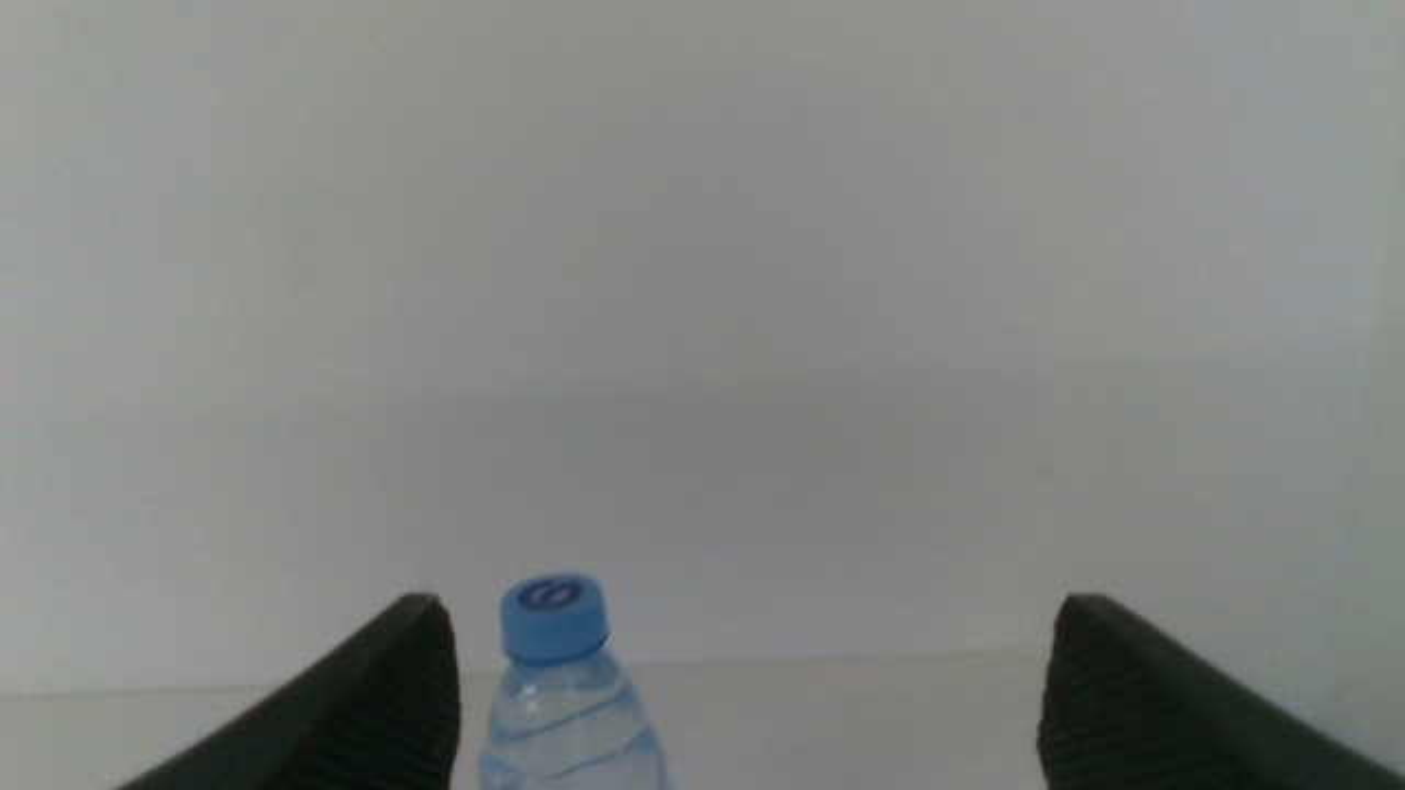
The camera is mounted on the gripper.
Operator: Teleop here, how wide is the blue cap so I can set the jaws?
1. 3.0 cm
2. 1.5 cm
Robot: 1
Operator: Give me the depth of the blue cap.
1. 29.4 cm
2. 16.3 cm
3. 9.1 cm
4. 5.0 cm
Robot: 1
